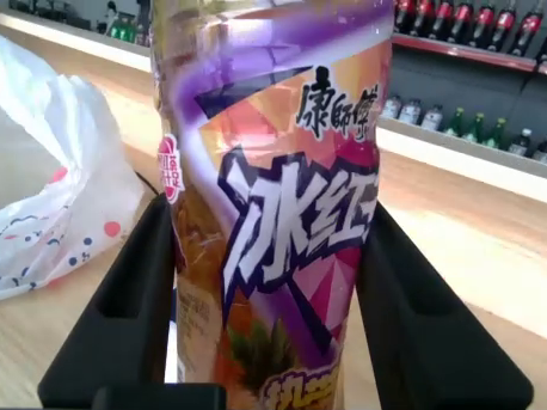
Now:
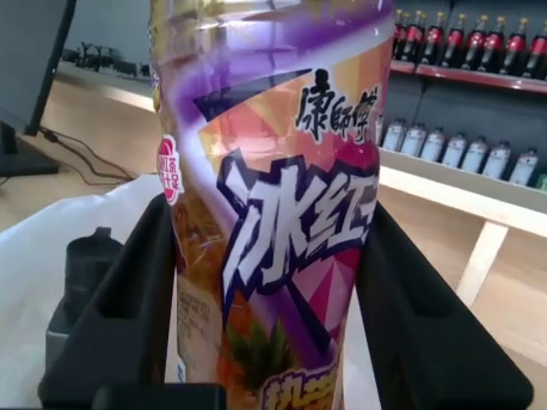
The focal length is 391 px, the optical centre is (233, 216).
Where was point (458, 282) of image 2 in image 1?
hidden
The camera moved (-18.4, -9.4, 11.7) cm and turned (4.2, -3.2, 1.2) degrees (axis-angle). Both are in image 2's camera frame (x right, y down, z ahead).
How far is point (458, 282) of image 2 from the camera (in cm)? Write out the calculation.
Same point in image 1: hidden, so can't triangulate
Estimated depth ≈ 37.8 cm
